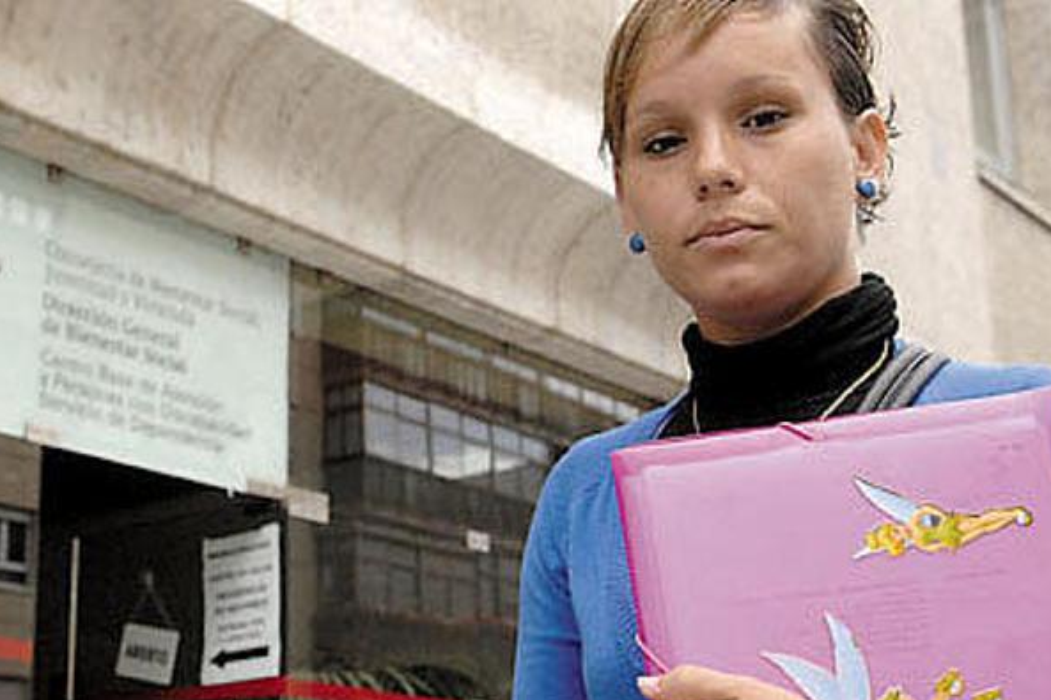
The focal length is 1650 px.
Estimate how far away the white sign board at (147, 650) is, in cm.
536.7
